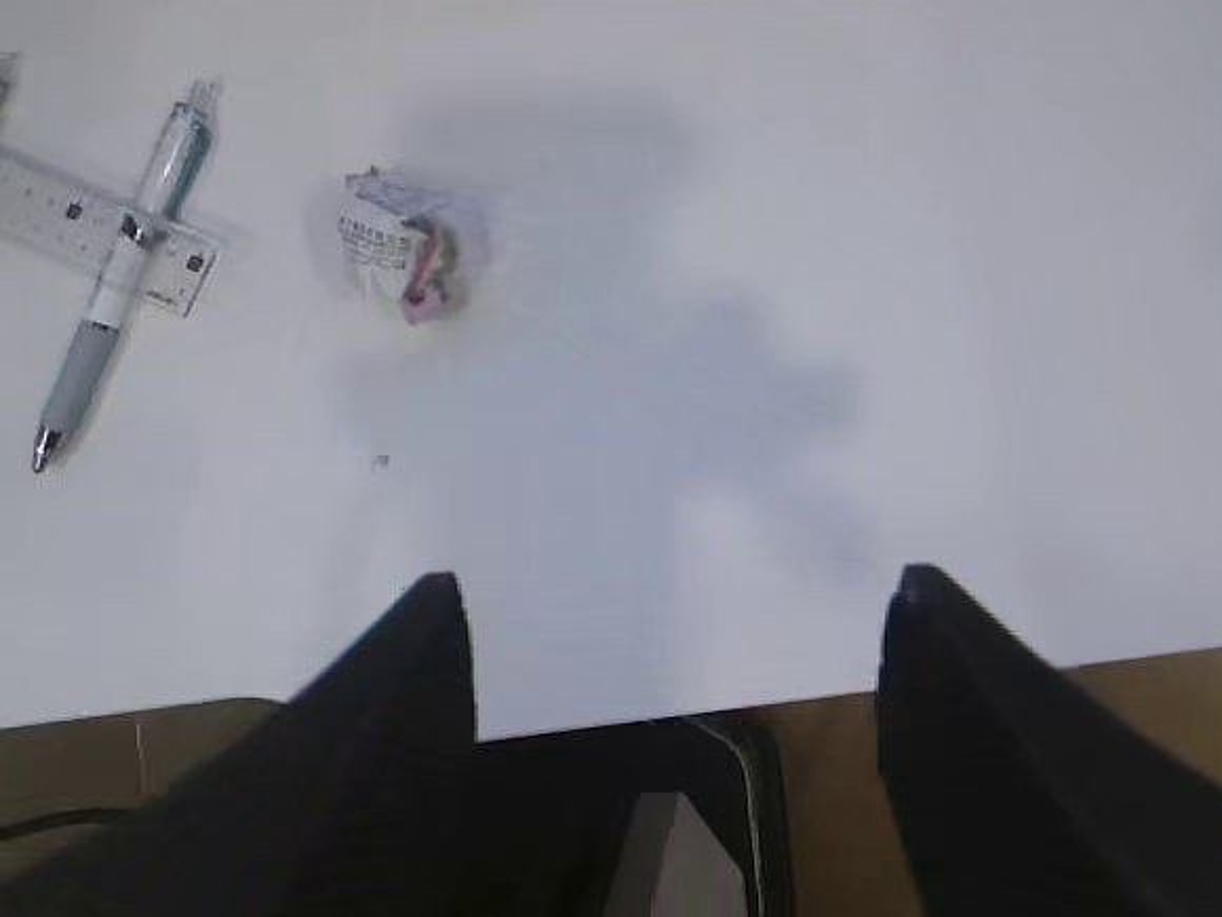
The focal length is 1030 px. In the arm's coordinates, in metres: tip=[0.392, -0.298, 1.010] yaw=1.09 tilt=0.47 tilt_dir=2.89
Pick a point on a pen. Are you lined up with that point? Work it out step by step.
Pen: at (184, 138)
Where the gripper would land: (733, 474)
Error right in the image ~ -0.194 m
Error up in the image ~ 0.120 m
Image right, in the arm's axes = (cos(yaw), sin(yaw)) = (cos(1.09), sin(1.09)) = (0.462, 0.887)
Image up, in the arm's axes = (-sin(yaw), cos(yaw)) = (-0.887, 0.462)
Move = error right * image right + error up * image up = -0.194 * (0.462, 0.887) + 0.120 * (-0.887, 0.462) = (-0.196, -0.117) m
Goal = tip + move = (0.392, -0.298) + (-0.196, -0.117) = (0.196, -0.415) m
Length of the move = sqrt((-0.196)**2 + (-0.117)**2) = 0.228 m
Lined up (within 0.02 m)? 0.228 >= 0.02, so no
